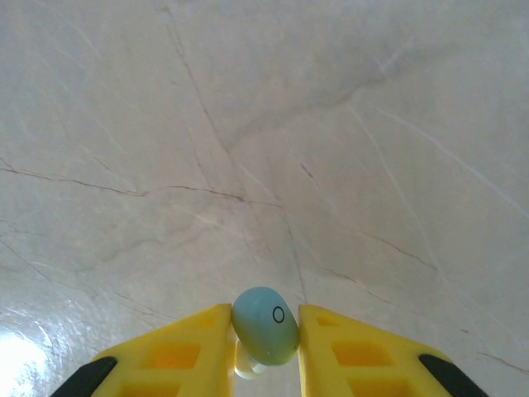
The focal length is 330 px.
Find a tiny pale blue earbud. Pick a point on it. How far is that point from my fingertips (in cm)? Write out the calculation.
Where the fingertips would meet: at (265, 322), depth ≈ 9.3 cm
Tiny pale blue earbud: at (265, 326), depth ≈ 8.2 cm
Forward = object depth - fingertip depth = 8.2 - 9.3 = -1.1 cm
Right of the fingertips ≈ 0.0 cm
Down from the fingertips ≈ -0.3 cm
Total distance = sqrt(forward^2 + right^2 + down^2) = sqrt((-1.1)^2 + 0.0^2 + (-0.3)^2) = 1.1 cm
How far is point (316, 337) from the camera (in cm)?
7.0
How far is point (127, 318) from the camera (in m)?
0.140
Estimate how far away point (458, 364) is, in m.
0.103
